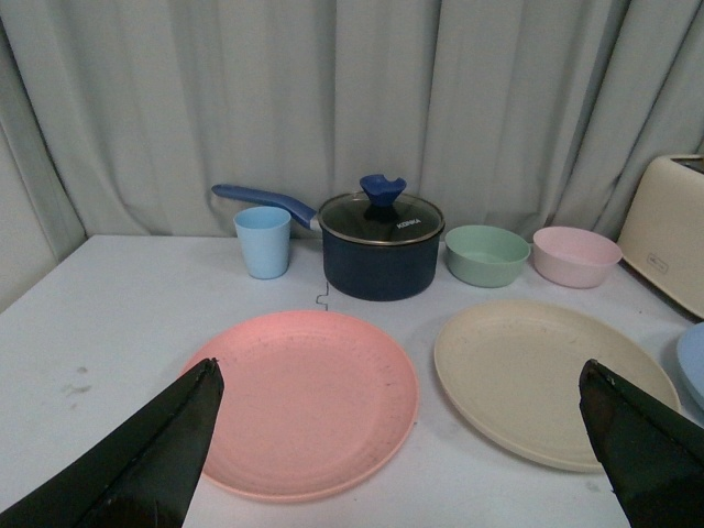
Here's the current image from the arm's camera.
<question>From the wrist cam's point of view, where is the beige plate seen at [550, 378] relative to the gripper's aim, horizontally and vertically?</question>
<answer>0.196m right, 0.252m down</answer>
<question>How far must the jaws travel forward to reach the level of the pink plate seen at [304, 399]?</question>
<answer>0.229m</answer>
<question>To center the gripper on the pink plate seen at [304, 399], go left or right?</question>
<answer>left</answer>
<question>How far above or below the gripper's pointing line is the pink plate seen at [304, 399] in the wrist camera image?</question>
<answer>0.252m down</answer>
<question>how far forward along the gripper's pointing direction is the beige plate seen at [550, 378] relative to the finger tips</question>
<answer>0.256m</answer>
